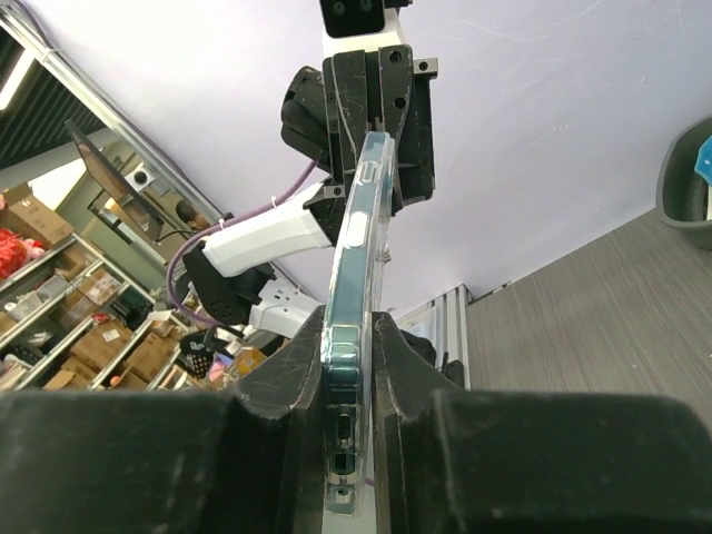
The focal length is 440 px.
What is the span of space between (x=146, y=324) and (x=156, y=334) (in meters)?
0.133

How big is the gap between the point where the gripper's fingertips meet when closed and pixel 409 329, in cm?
76.6

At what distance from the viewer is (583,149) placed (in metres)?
0.705

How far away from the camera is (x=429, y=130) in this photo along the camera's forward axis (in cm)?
29.2

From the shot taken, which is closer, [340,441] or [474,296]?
[340,441]

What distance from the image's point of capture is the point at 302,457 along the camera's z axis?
63 millimetres

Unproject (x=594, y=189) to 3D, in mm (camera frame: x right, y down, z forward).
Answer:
(404, -131, 736)

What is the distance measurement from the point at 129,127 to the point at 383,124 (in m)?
0.709

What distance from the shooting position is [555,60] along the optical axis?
2.111ft

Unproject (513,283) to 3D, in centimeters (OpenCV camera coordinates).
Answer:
(27.8, 3.0, 77.6)

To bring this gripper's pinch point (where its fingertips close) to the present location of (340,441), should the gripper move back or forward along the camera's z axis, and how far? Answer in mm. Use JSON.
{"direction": "back", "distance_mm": 49}

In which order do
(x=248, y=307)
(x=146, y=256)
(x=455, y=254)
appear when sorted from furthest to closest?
(x=146, y=256) → (x=455, y=254) → (x=248, y=307)

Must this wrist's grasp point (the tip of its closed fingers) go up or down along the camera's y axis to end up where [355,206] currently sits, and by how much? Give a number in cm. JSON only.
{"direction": "up", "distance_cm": 3.7}

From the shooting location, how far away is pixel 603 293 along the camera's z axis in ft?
2.009

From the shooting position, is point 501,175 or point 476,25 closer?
point 476,25

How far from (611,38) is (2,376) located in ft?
12.762

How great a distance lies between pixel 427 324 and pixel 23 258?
12.237 ft

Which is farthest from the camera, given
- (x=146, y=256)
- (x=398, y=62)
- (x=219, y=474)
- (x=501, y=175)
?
(x=146, y=256)

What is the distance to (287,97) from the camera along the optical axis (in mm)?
369

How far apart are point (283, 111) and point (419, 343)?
1.199 ft

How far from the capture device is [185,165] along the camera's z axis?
841 millimetres

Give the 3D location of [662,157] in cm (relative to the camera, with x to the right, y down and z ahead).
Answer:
(48.9, -17.5, 69.0)

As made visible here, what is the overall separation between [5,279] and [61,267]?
48.3 centimetres

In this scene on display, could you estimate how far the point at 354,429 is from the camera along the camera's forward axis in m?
0.100

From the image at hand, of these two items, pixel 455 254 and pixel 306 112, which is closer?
pixel 306 112

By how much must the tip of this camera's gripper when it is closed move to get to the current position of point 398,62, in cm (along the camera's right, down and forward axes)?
(2.9, -14.5, 12.1)

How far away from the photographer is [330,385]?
0.096 metres
